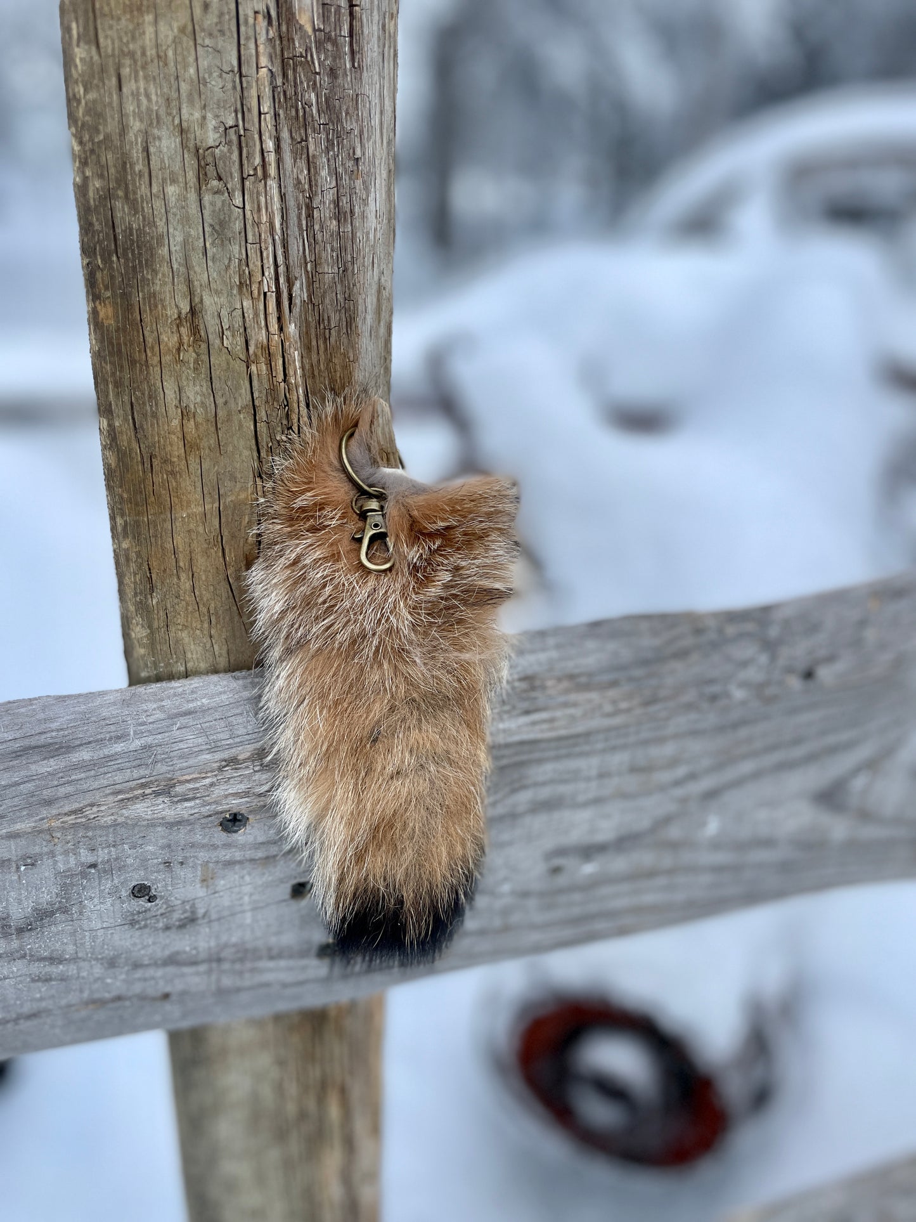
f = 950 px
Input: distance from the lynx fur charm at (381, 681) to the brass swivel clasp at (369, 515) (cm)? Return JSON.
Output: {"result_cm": 6.0}
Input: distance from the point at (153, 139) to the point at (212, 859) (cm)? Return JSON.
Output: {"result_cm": 25.3}
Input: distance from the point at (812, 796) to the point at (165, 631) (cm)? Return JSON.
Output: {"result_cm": 34.3}
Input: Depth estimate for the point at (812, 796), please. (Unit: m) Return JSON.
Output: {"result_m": 0.503}
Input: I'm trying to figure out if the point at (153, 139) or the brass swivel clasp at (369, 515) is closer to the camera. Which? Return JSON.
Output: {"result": "point at (153, 139)"}
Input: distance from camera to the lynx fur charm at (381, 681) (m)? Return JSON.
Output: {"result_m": 0.343}
